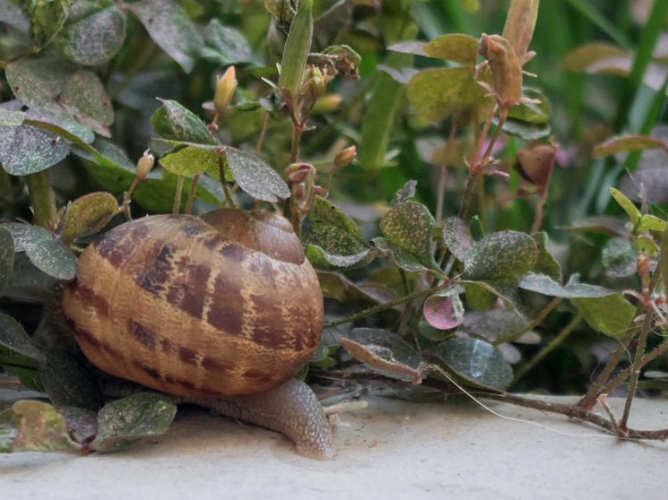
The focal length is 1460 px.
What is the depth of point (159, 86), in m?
0.218
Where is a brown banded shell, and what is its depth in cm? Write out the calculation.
Location: (196, 304)
Endpoints: (63, 301), (320, 304)
Span in pixels = √((320 − 63)² + (304 − 301)²) = 257 px
Real span ≈ 3.0 cm
Depth = focal length × real span ÷ span in pixels = 1460 × 3.0 ÷ 257 = 17.0 cm
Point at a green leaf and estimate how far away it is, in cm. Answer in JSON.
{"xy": [12, 149], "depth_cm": 17.6}
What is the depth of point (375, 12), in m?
0.215
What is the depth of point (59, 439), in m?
0.163
